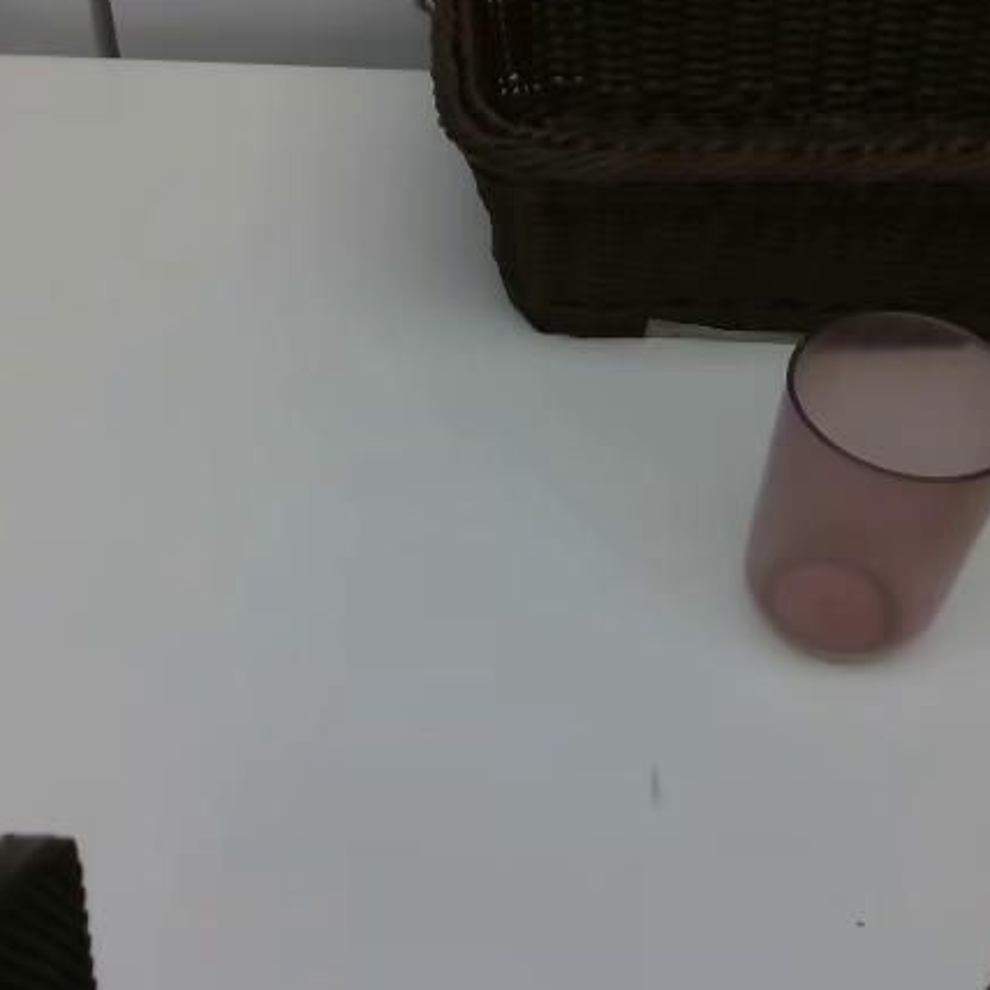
The move that takes the tool tip to the dark brown basket at pixel (785,149), in its own frame, is 0.089 metres to the right, 0.010 metres up and 0.368 metres forward.
The left/right gap between the gripper fingers and the mauve cup at pixel (903,429) measures 0.118 metres to the right.
The axial distance from the jaws to the mauve cup at pixel (903,429) is 0.299 metres.
